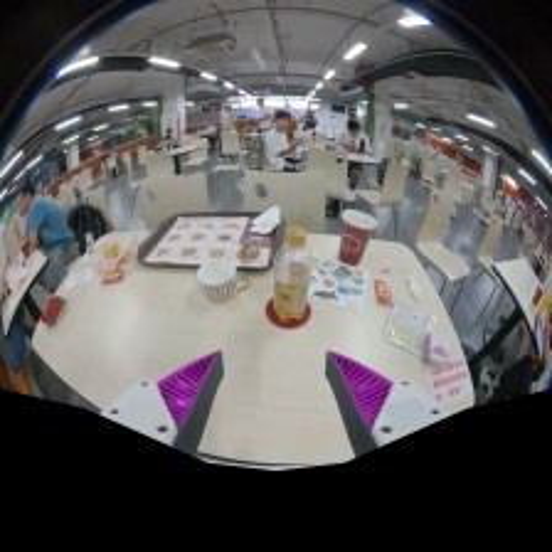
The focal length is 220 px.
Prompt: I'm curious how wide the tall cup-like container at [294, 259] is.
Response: Approximately 5.4 centimeters.

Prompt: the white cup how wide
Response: Approximately 9.5 centimeters.

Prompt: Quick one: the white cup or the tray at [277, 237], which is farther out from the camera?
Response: The tray.

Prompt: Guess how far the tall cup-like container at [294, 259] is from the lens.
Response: Approximately 31.9 centimeters.

